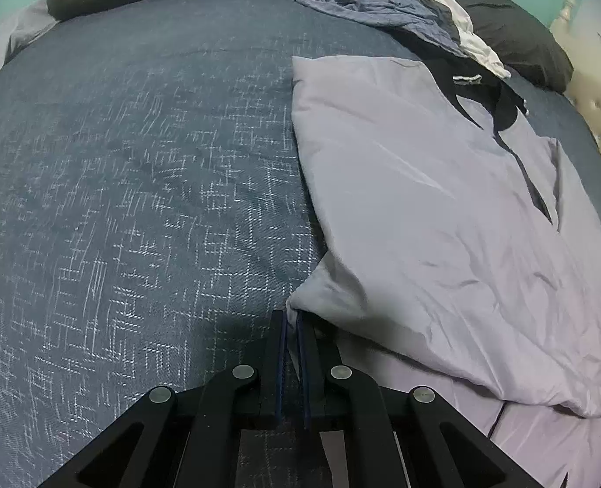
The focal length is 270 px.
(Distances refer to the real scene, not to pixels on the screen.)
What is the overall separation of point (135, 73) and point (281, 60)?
16.0 centimetres

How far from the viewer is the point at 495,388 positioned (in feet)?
0.321

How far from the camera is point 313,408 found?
63 millimetres

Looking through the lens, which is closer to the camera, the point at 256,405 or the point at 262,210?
the point at 256,405

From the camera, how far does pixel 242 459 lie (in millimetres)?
92

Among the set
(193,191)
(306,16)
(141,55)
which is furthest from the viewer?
(306,16)

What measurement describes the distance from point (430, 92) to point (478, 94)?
0.486 ft

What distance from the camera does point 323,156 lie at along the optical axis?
0.509 feet

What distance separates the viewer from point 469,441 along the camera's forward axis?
0.044 meters

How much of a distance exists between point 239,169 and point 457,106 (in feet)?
0.907

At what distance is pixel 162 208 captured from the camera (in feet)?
0.458

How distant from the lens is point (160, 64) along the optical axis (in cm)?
21.8

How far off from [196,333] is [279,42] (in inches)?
13.04

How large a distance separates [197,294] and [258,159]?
0.308 ft

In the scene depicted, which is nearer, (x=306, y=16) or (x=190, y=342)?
(x=190, y=342)

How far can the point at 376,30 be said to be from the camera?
0.369m

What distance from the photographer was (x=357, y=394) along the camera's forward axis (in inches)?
2.50

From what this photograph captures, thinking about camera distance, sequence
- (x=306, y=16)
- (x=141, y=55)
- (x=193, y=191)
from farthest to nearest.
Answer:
(x=306, y=16), (x=141, y=55), (x=193, y=191)

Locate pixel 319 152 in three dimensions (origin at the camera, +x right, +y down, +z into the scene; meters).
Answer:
(0.012, -0.055, 0.157)

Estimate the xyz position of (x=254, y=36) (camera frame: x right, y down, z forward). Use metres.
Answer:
(-0.056, -0.269, 0.270)

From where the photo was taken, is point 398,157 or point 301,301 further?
point 398,157

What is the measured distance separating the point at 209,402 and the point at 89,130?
0.231 metres

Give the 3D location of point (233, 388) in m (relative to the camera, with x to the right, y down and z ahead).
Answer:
(-0.018, 0.040, 0.066)
